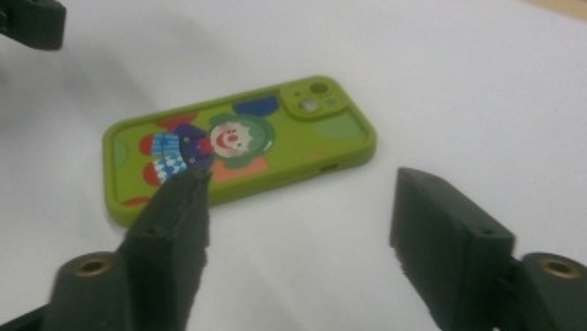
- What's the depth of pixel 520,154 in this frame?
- roughly 9.1 inches
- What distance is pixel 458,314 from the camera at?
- roughly 3.0 inches
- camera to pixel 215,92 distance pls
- roughly 10.8 inches
